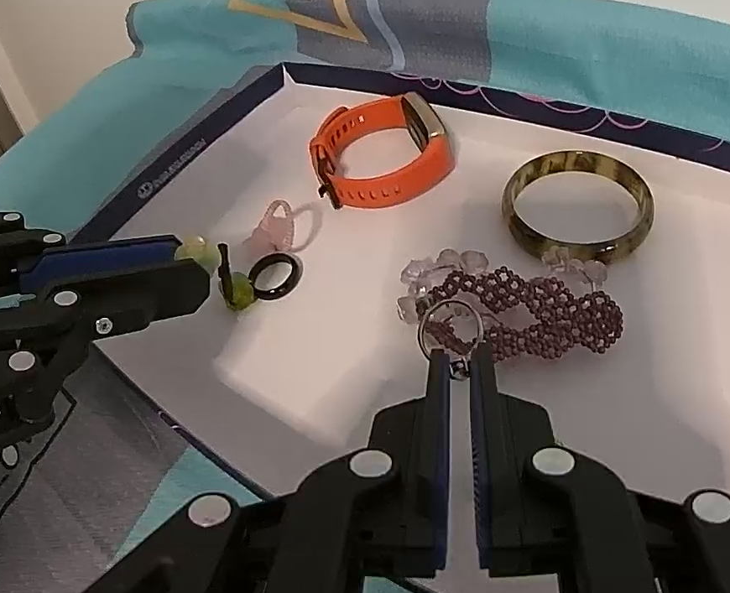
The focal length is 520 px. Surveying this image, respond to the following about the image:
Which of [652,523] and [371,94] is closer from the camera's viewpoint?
[652,523]

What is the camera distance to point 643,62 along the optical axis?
0.727 ft

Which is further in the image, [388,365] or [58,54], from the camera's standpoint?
[58,54]

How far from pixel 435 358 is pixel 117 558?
0.137 metres

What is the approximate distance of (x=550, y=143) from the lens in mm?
208

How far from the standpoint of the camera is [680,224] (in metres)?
0.174

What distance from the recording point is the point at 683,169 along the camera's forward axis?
17.5 cm

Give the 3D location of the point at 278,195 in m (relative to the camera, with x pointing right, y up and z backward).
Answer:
(-0.043, 0.047, -0.243)

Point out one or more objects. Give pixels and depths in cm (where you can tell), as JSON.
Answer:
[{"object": "metal key ring", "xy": [447, 323]}, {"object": "green jade pendant", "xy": [197, 251], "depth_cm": 16.4}, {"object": "pink ring", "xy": [279, 228]}, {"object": "orange watch", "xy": [386, 159]}, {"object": "mottled olive bangle", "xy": [579, 203]}]

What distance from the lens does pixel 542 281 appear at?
159mm

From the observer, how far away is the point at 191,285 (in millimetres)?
160

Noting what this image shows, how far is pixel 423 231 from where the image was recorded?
0.206 metres

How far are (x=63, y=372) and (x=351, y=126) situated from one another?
18.3 centimetres

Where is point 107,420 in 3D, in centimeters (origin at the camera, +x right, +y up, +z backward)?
(-10.6, -5.2, -18.8)

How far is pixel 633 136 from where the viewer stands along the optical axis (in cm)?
18.2

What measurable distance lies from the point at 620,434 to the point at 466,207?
11.2 centimetres

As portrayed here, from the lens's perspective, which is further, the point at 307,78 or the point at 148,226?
the point at 307,78

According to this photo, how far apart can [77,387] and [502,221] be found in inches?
7.73
